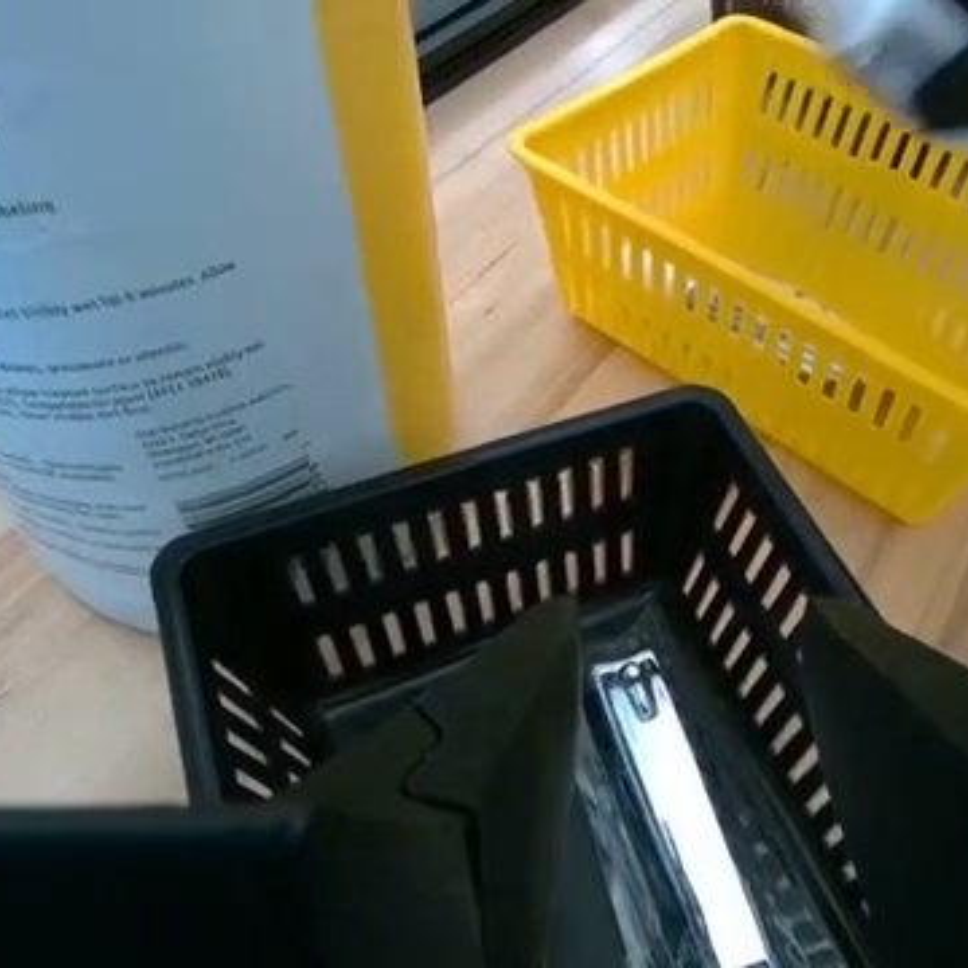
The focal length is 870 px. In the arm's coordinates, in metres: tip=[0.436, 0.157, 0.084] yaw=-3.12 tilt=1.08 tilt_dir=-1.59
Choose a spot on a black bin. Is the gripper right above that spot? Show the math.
Black bin: at (453, 541)
Where the gripper would land: (641, 856)
Offset right in the picture: about -0.040 m
Offset up in the picture: about 0.050 m
Picture right, in the arm's axes = (cos(yaw), sin(yaw)) = (cos(-3.12), sin(-3.12)) = (-1.000, -0.022)
Picture up, in the arm's axes = (-sin(yaw), cos(yaw)) = (0.022, -1.000)
Move = offset right * picture right + offset up * picture up = -0.040 * (-1.000, -0.022) + 0.050 * (0.022, -1.000) = (0.041, -0.049) m
Target = tip + move = (0.436, 0.157) + (0.041, -0.049) = (0.477, 0.108) m
Length of the move = sqrt(0.041^2 + (-0.049)^2) = 0.064 m
Lined up (within 0.02 m)? 0.064 >= 0.02, so no
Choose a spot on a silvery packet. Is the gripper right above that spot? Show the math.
Silvery packet: at (652, 783)
Where the gripper would land: (641, 856)
Offset right in the picture: about 0.001 m
Offset up in the picture: about 0.013 m
Picture right, in the arm's axes = (cos(yaw), sin(yaw)) = (cos(-3.12), sin(-3.12)) = (-1.000, -0.022)
Picture up, in the arm's axes = (-sin(yaw), cos(yaw)) = (0.022, -1.000)
Move = offset right * picture right + offset up * picture up = 0.001 * (-1.000, -0.022) + 0.013 * (0.022, -1.000) = (-0.001, -0.013) m
Target = tip + move = (0.436, 0.157) + (-0.001, -0.013) = (0.435, 0.144) m
Length of the move = sqrt((-0.001)^2 + (-0.013)^2) = 0.013 m
Lined up (within 0.02 m)? 0.013 < 0.02, so yes
